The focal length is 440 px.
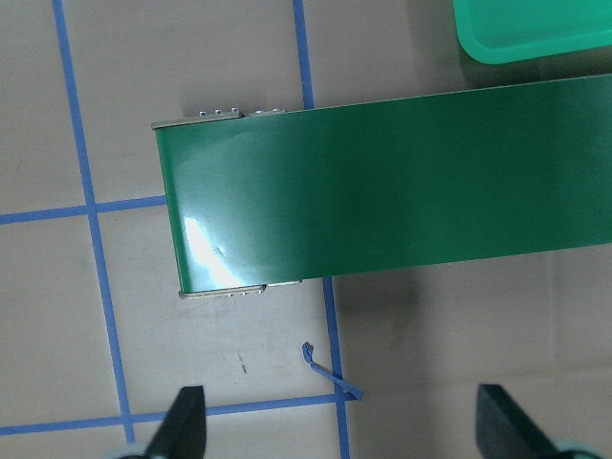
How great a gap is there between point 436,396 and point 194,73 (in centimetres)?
43.1

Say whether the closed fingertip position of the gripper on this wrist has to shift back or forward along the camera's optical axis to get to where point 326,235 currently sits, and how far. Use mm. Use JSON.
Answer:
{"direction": "forward", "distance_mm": 236}

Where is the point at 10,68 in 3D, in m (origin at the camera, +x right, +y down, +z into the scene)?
(-0.307, -0.164, 0.449)

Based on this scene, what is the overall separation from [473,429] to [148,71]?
0.52m

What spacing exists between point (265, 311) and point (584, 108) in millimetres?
360

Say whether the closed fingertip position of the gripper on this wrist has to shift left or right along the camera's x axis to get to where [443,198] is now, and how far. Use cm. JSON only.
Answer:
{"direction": "right", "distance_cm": 10.6}

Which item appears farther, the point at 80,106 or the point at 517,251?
the point at 80,106

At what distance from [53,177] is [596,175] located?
1.727 feet

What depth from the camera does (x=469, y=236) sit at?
39.5cm

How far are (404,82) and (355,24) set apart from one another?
76mm

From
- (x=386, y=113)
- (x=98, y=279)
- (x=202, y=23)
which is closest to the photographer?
(x=386, y=113)

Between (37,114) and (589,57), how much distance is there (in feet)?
1.86

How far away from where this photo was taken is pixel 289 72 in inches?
17.71

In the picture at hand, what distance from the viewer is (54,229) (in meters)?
0.47

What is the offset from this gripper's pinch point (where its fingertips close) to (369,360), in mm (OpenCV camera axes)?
(53, 86, 324)

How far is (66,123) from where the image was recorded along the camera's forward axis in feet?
1.49

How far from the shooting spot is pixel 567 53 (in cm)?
42.1

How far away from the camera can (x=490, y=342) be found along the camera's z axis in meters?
0.48

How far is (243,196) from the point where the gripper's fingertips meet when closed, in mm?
259

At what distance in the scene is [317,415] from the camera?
0.49m

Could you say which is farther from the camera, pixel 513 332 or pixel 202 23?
pixel 513 332

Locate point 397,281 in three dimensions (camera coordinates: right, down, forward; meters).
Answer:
(0.093, 0.056, 0.474)

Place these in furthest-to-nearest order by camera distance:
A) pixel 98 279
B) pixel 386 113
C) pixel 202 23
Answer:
pixel 98 279
pixel 202 23
pixel 386 113

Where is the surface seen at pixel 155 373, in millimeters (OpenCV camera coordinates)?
(-170, 159, 487)

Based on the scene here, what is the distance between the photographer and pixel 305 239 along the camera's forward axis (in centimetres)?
39.7

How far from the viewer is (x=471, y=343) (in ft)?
1.58

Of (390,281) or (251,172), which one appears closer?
(251,172)
